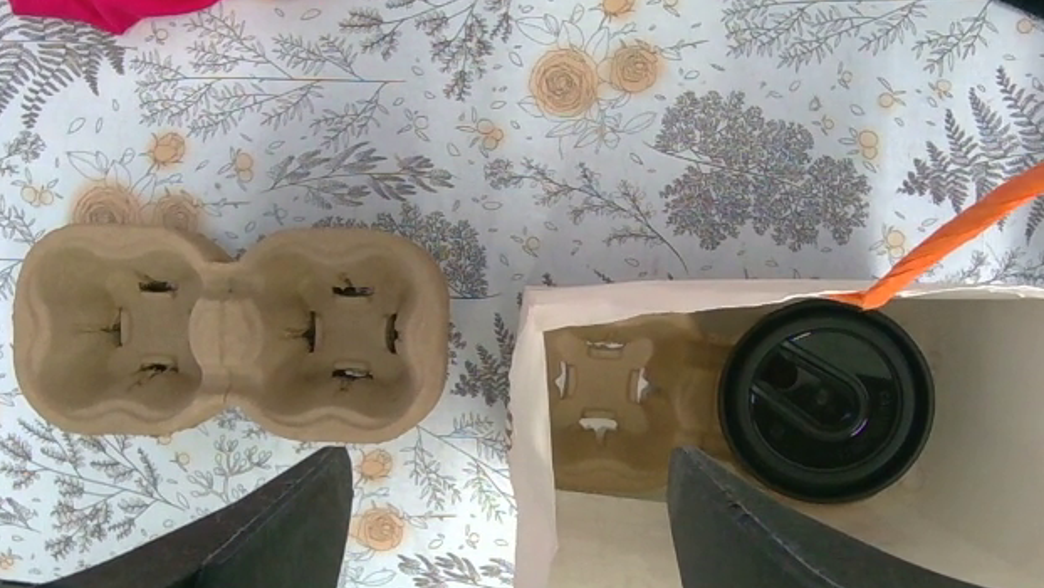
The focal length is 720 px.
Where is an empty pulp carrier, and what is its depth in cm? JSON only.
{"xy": [232, 333], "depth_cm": 35.6}
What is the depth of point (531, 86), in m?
0.41
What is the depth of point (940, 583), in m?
0.08
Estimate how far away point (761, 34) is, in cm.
41.2
